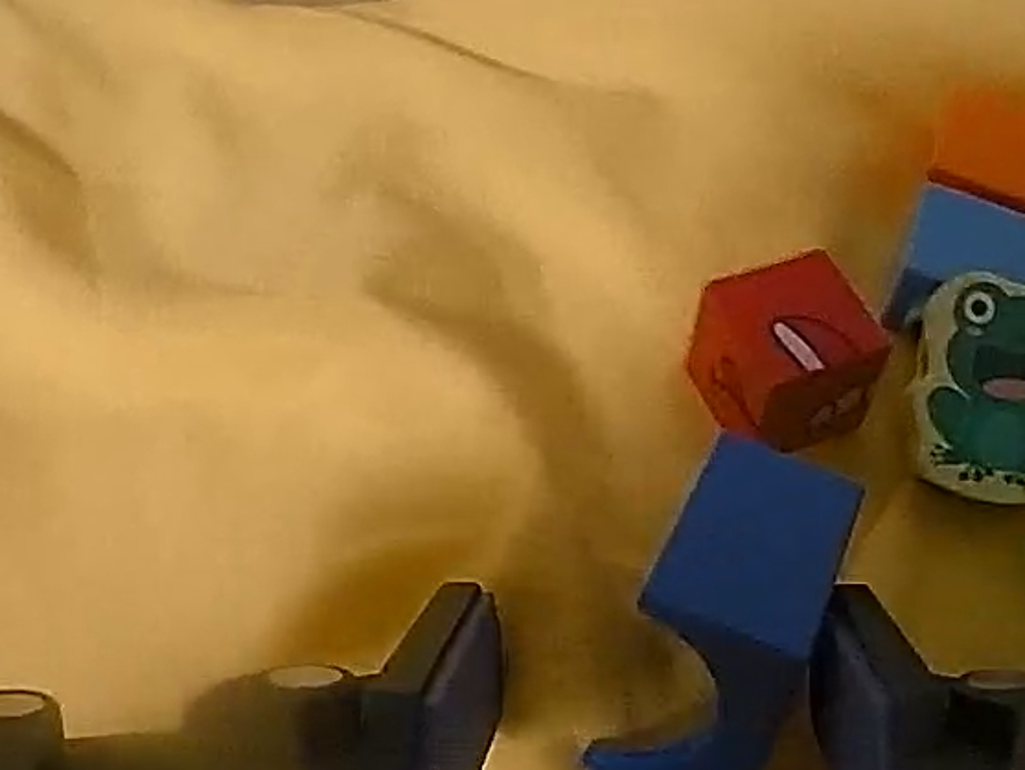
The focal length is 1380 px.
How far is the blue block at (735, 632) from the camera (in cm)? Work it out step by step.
Real span ≈ 1.9 cm
Edge pixels: (639, 598), (812, 661)
Apparent span = sqrt((812 - 639)^2 + (661 - 598)^2) = 184 px
Distance = focal length * real span / apparent span = 1380 * 1.9 / 184 = 14.2 cm
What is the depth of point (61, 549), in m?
0.171
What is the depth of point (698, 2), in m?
0.261
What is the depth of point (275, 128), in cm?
22.5
